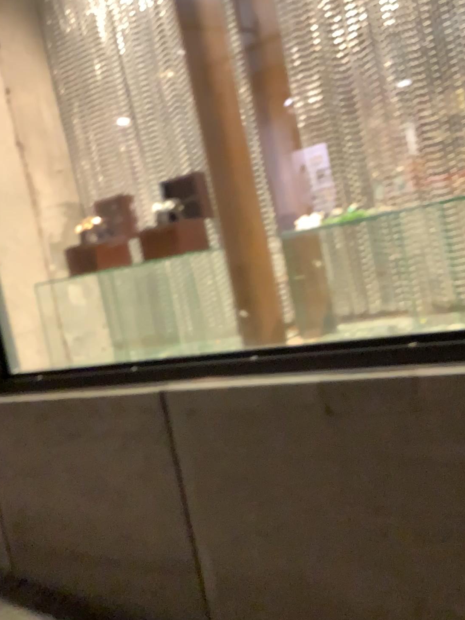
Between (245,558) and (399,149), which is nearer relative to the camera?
(245,558)

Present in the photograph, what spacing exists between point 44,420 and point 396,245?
3.76 ft

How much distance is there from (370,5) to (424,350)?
41.6 inches

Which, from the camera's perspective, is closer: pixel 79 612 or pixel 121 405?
pixel 121 405

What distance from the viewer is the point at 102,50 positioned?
8.11 feet

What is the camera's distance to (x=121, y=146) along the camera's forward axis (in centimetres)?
248

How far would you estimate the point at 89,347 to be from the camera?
265cm

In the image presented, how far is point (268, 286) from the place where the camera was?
1736mm

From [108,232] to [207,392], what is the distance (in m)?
0.88

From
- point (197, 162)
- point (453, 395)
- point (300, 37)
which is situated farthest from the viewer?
point (197, 162)

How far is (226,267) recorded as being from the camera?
5.79ft

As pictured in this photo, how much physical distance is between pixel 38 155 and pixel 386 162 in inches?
50.6

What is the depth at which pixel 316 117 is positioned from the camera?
2066 millimetres

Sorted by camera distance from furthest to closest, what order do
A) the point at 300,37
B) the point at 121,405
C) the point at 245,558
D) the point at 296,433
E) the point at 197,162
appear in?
1. the point at 197,162
2. the point at 300,37
3. the point at 121,405
4. the point at 245,558
5. the point at 296,433

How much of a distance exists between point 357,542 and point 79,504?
2.93 feet

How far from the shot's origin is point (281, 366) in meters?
1.58

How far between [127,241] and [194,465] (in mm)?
873

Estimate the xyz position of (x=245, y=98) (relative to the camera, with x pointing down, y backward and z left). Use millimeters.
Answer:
(-539, -1732, -34)

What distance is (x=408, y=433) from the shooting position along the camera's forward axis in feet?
4.56

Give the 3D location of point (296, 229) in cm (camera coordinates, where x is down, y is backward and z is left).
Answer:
(-22, -189, -18)

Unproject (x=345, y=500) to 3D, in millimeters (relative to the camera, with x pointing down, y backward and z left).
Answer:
(414, -1514, -245)

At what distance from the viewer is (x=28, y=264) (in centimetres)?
239
